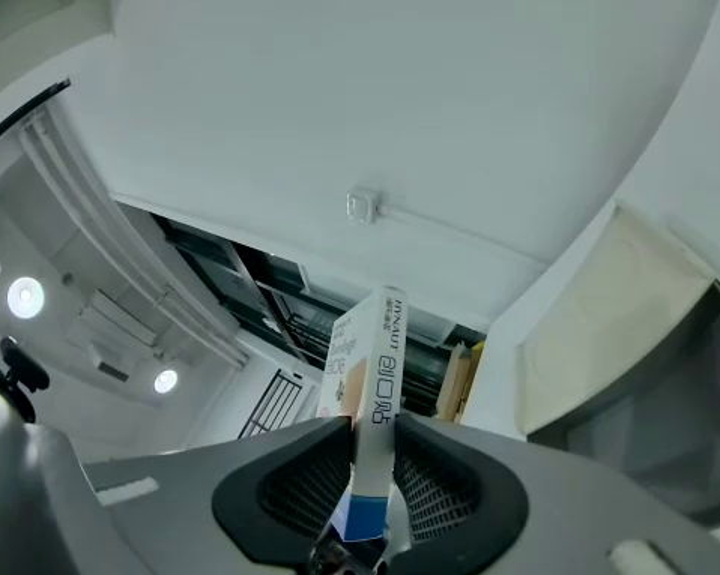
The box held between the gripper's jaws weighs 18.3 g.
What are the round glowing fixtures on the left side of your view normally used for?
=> They are used to light up the room.
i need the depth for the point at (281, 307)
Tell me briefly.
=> Estimated at 2.49 meters.
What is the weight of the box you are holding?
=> 18.3 g
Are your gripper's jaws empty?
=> No, they are holding a small box.
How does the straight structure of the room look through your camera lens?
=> Curved by wide-angle distortion
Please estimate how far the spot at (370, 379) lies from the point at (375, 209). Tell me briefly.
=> Looks like 0.57 meters.
